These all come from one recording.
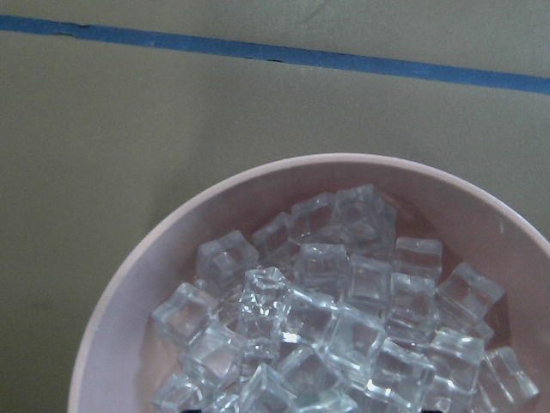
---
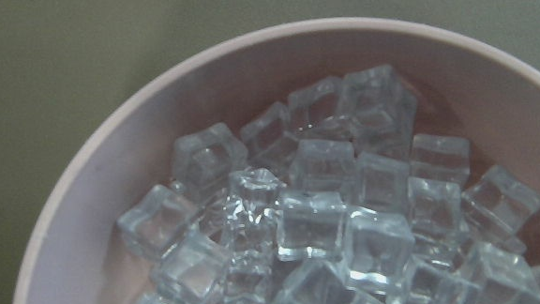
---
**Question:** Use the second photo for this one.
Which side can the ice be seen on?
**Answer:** Left

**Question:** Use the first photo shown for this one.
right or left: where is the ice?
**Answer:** Left

